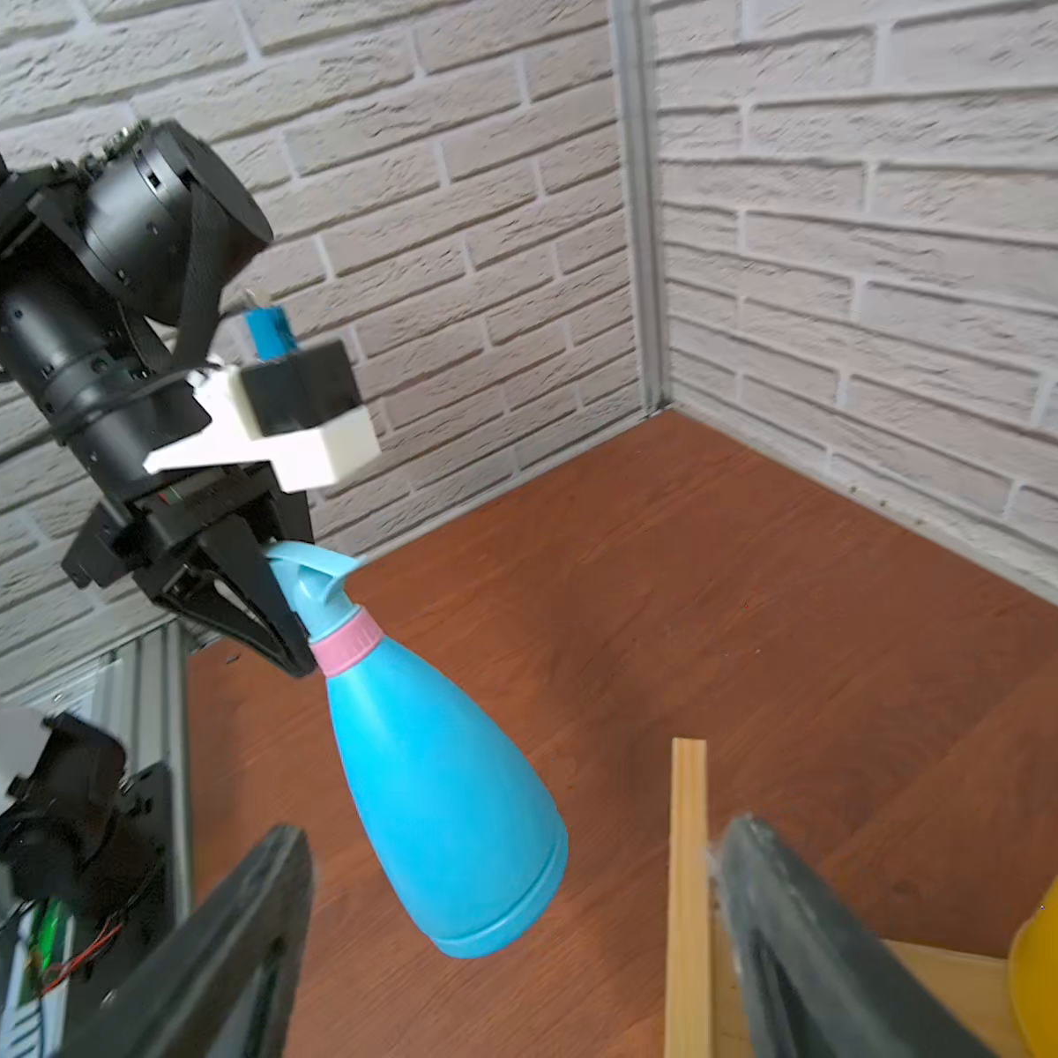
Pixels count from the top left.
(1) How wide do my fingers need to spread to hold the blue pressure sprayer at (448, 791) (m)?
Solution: 0.063
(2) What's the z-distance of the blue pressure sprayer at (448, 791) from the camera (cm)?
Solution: 25.8
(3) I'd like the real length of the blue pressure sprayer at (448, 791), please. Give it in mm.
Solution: 183
